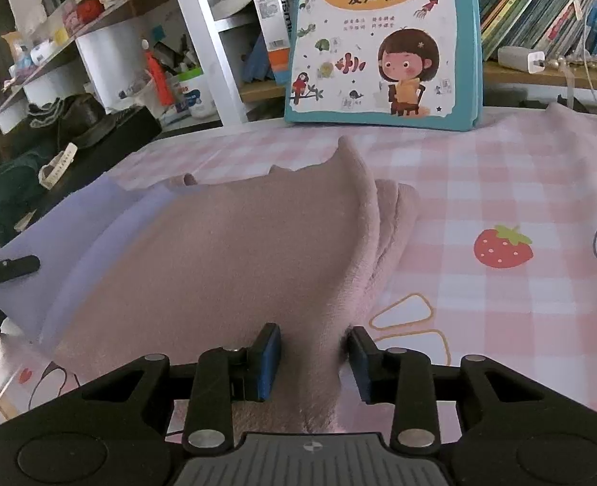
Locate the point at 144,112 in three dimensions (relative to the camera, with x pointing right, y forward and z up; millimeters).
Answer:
(-307, 629, 259)

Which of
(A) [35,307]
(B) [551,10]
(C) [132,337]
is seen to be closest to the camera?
(C) [132,337]

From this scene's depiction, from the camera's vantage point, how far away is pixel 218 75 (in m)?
0.493

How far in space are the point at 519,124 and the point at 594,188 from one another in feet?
0.468

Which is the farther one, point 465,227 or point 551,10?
point 551,10

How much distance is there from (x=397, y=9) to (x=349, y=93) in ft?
0.390

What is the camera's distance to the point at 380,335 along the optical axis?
0.546ft

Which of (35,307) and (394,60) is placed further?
(394,60)

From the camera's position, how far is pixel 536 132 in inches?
11.14

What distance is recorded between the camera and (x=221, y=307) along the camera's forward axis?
0.171 m

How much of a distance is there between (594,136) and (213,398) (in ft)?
1.268

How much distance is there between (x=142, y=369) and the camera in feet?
0.258

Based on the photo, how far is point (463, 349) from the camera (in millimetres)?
145

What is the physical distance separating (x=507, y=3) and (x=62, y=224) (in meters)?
0.562

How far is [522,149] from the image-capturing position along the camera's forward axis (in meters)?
0.265

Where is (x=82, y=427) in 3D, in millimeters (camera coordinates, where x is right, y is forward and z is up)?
(-41, 51, -34)

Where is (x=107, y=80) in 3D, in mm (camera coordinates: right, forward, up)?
(-463, 709, 392)

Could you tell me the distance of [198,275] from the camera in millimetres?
193

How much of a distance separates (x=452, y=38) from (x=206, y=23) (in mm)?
339

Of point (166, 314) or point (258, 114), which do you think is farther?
point (258, 114)

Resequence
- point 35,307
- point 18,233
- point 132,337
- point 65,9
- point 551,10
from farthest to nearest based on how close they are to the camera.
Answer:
1. point 65,9
2. point 18,233
3. point 551,10
4. point 35,307
5. point 132,337

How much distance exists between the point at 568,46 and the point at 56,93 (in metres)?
1.300

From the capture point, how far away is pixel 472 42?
0.295 metres
